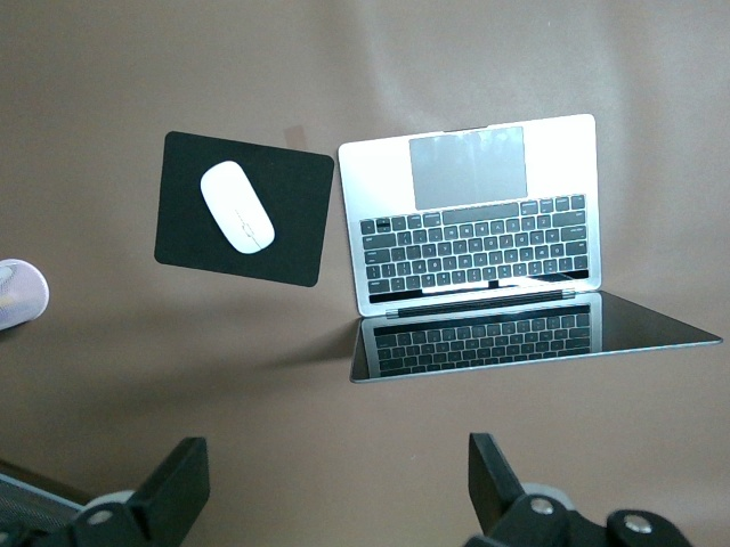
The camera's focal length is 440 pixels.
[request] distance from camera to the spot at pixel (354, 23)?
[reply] 50.6 centimetres from the camera.
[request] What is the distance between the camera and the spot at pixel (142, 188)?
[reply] Maybe 53.8 centimetres.
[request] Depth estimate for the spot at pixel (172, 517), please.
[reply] 12.2 centimetres or so.
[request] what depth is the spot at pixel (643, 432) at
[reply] About 57.9 centimetres.
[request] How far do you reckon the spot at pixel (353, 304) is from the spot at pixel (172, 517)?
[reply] Around 43.8 centimetres, point to point.
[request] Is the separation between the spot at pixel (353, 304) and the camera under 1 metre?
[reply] yes
